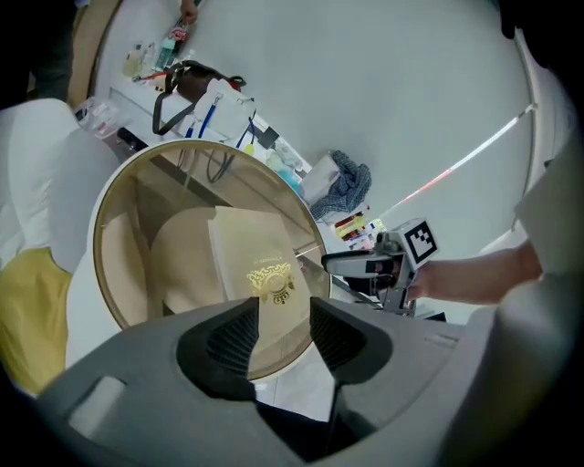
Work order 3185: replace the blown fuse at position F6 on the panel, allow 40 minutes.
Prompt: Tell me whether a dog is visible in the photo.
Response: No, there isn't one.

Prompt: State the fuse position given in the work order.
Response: F6

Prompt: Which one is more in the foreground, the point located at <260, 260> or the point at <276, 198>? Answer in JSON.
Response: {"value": "point located at <260, 260>"}

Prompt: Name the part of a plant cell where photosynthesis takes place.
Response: The chloroplast

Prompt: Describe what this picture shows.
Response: A gripper with black ribbed fingers is held over a round, shiny container with a pale, flat item with a gold design in it, while someone's arm reaches in from the right near a second device and assorted items lie in the background.

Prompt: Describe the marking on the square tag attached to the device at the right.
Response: A black-and-white blocky pattern

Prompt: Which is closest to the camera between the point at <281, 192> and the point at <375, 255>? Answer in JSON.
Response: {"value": "point at <375, 255>"}

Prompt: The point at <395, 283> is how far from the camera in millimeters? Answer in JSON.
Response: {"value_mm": 178}

